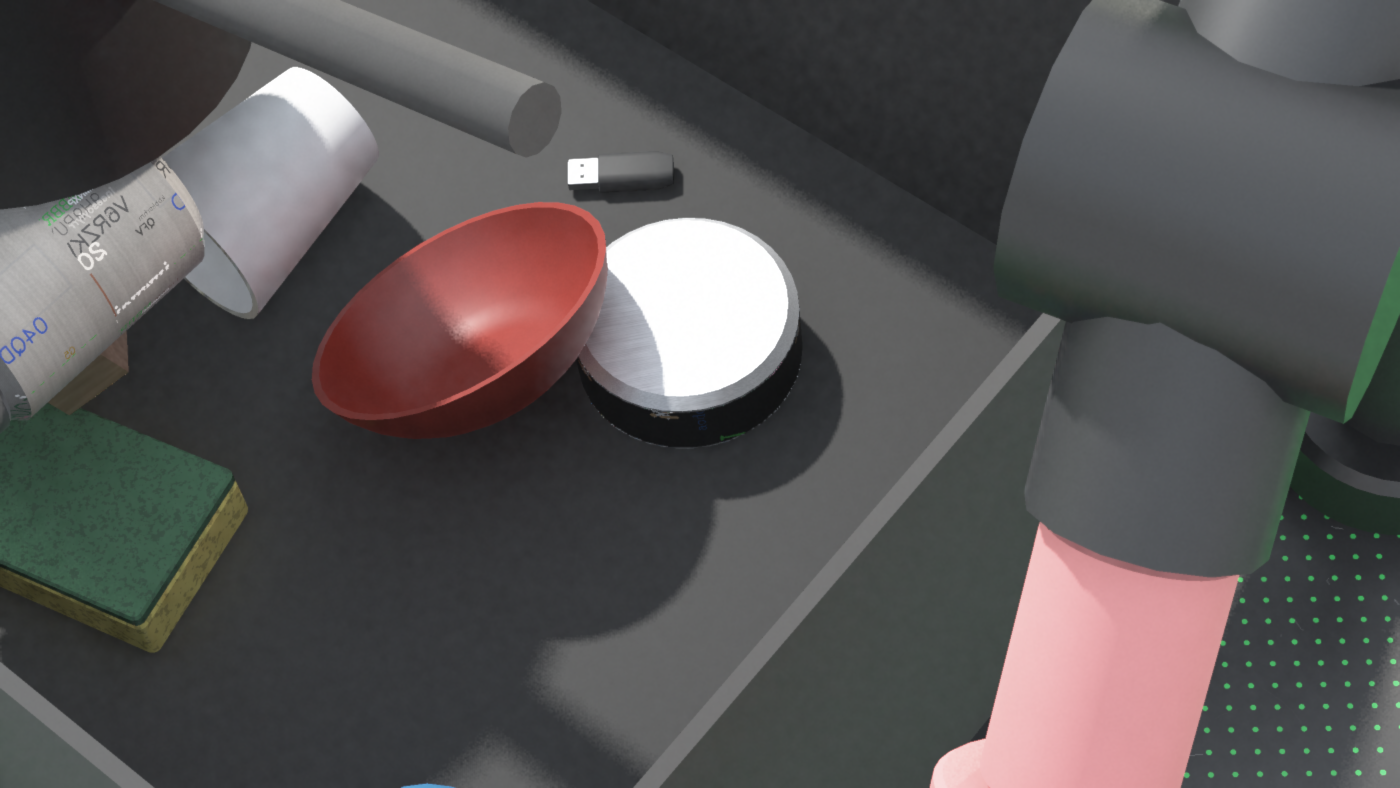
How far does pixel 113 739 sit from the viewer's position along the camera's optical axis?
928 millimetres

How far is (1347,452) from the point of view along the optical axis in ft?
2.998

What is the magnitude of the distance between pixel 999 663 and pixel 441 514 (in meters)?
0.218

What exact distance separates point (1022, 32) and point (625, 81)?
8.74 inches

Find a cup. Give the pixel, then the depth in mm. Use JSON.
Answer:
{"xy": [270, 184], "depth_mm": 977}

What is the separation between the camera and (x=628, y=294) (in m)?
0.968

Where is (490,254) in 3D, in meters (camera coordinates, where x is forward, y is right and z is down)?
(0.993, -0.079, -0.053)

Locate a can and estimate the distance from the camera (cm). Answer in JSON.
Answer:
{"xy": [692, 334], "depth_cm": 95.6}

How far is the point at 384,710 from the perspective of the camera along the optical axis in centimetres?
92.6

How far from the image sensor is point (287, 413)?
0.994 metres

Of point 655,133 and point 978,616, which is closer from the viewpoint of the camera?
point 978,616

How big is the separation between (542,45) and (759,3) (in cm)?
12.0

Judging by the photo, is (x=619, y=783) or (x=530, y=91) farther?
(x=619, y=783)

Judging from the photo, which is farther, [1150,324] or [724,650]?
[724,650]

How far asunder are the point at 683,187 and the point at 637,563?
0.167 metres

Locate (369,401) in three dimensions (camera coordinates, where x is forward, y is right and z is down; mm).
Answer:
(961, -121, 3)

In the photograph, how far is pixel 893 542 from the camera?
71.8cm

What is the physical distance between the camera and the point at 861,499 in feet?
3.134

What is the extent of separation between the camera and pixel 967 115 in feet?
3.131
